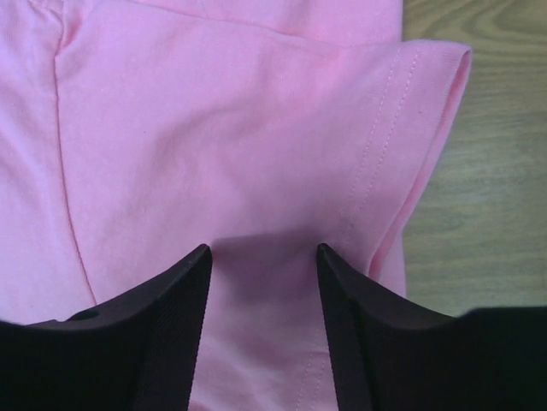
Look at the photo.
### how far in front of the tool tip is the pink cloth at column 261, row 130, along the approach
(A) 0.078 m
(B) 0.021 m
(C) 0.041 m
C

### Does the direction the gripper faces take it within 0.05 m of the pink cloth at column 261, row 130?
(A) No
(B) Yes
B

